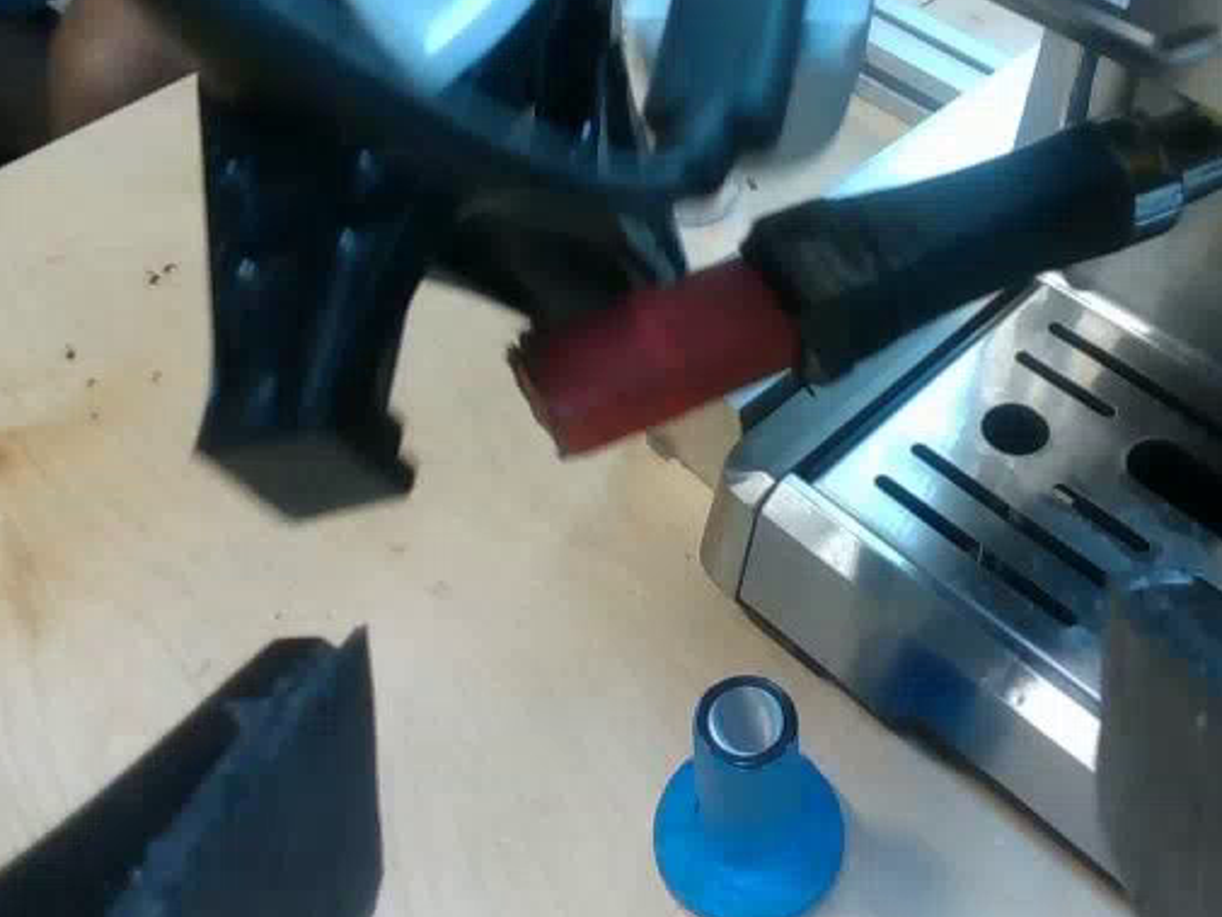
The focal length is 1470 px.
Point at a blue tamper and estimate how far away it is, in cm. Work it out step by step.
Pixel: (746, 819)
Opposite edges: (659, 802), (840, 802)
Apparent size = 840 - 659 = 181 px
Physical size ≈ 4.8 cm
Depth = focal length × physical size / apparent size = 1470 × 4.8 / 181 = 39.0 cm
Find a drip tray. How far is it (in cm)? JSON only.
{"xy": [1048, 470], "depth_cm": 40.8}
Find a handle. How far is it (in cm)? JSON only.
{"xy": [925, 264], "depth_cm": 26.9}
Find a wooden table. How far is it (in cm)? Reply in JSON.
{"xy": [56, 446], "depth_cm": 50.2}
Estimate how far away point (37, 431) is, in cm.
50.6
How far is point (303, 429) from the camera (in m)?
0.185
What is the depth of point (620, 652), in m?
0.440
